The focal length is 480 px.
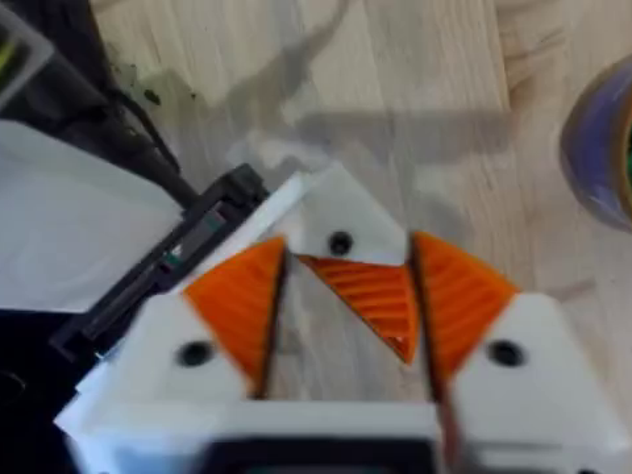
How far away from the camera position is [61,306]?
0.179 m

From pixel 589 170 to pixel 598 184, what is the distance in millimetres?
13

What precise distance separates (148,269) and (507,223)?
0.929 ft

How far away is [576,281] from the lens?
0.379 metres

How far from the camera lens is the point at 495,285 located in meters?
0.148

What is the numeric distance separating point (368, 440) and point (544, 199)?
32.6 centimetres

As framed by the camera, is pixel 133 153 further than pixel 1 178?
Yes

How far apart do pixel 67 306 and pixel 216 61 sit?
242 millimetres

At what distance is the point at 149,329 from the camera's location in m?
0.133

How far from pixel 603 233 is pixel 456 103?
6.14 inches

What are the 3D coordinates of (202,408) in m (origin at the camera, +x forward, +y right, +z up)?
(0.107, -0.025, -0.037)

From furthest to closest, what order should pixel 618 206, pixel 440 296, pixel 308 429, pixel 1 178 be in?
pixel 618 206 > pixel 440 296 > pixel 1 178 > pixel 308 429

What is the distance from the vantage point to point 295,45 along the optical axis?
1.169 feet

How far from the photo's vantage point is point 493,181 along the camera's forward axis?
367 millimetres

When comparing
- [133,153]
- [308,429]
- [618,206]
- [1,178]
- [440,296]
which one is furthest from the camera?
[618,206]

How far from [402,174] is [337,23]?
122 mm

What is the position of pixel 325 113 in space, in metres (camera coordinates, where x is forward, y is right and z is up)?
(0.366, 0.008, 0.094)

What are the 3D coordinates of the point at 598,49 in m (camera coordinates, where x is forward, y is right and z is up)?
(0.340, 0.206, 0.137)

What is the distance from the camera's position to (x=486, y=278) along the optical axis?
153 mm

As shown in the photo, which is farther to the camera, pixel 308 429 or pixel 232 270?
pixel 232 270

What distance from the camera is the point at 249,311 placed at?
0.468ft

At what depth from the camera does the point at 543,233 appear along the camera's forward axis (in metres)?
0.373

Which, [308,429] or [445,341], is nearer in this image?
[308,429]
